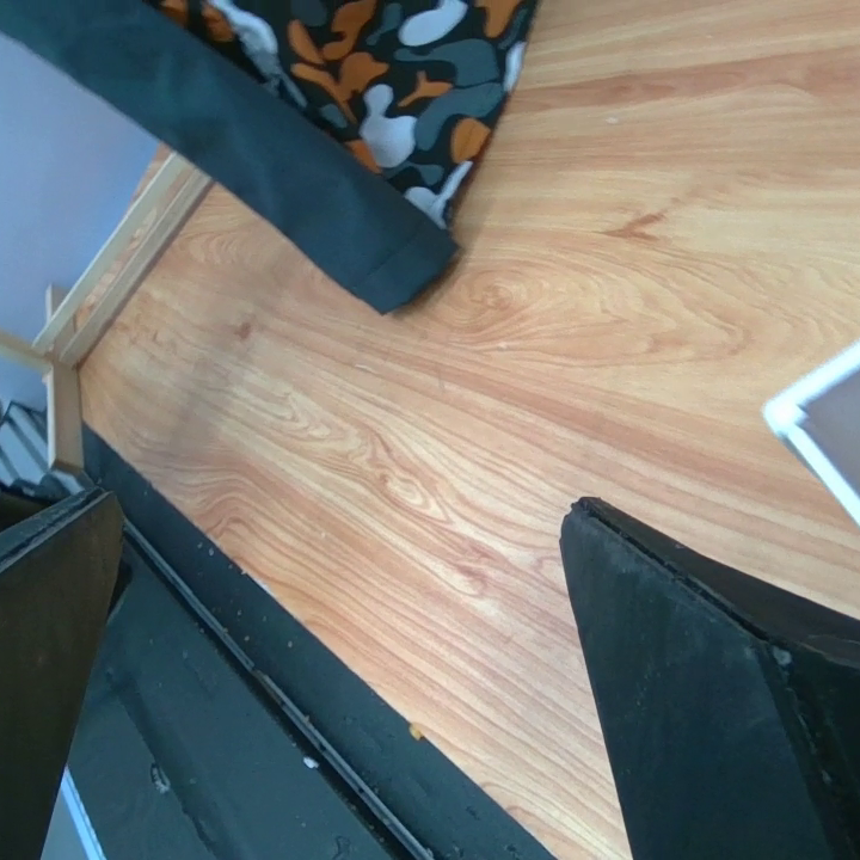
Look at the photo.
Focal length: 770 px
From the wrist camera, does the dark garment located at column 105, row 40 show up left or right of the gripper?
Left.
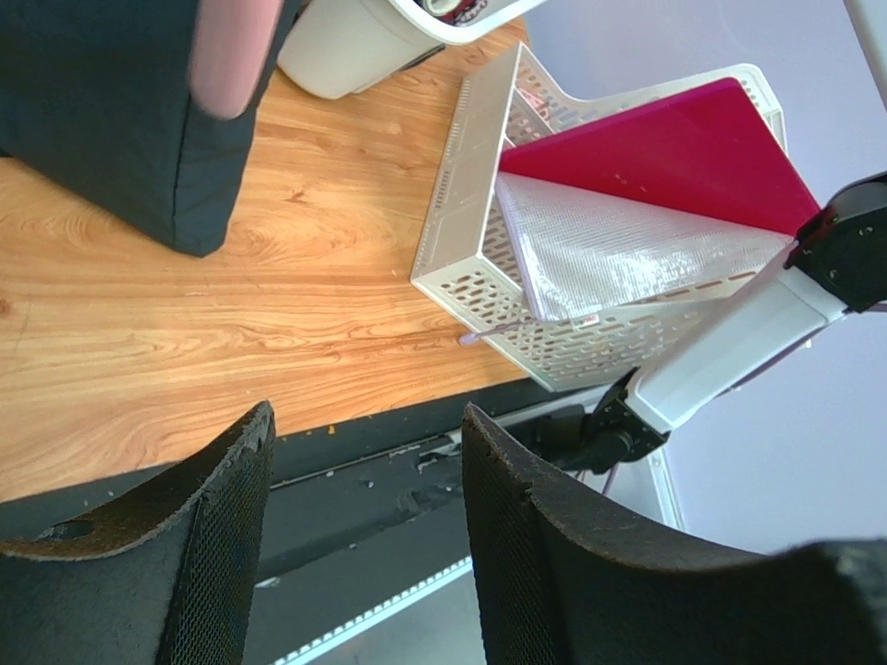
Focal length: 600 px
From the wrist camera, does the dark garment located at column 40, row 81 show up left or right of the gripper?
Left.
